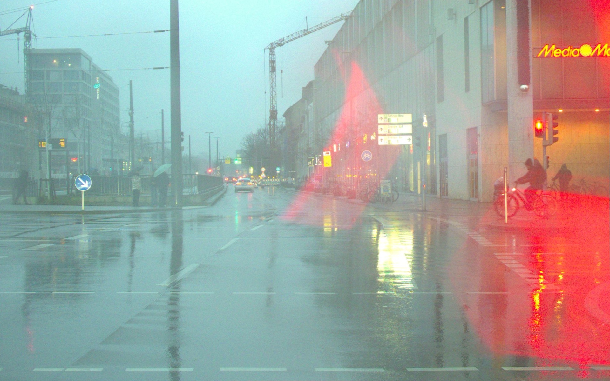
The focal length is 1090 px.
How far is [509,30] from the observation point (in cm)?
4824

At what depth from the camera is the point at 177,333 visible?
9938mm

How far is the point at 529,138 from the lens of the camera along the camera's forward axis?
45.1 metres

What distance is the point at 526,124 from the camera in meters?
45.0

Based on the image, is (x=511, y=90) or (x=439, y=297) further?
(x=439, y=297)

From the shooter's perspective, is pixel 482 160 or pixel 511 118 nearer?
pixel 511 118

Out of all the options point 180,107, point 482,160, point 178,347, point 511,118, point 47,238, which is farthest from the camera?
point 482,160

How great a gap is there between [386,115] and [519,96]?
17.0 m

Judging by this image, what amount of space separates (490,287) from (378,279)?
762 centimetres

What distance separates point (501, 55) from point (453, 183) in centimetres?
1011

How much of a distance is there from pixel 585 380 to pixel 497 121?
43800 mm

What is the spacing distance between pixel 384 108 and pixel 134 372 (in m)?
49.3

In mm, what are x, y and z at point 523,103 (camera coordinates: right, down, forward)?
(9096, -3404, 44983)

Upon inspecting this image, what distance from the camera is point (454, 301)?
5620 cm

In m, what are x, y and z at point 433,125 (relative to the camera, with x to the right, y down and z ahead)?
(6.81, -3.13, 56.57)

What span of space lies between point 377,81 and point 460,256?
398 inches

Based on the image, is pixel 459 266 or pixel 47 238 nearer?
pixel 47 238

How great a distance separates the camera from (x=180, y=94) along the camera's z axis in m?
45.6

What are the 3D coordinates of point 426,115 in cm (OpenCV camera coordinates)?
(642, -367, 5663)

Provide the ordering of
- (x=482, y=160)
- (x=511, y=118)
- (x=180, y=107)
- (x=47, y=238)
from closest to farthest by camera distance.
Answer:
(x=47, y=238) → (x=180, y=107) → (x=511, y=118) → (x=482, y=160)

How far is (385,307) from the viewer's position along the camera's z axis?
56577mm

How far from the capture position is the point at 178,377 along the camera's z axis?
802 cm

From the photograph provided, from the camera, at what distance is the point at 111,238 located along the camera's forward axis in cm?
3960
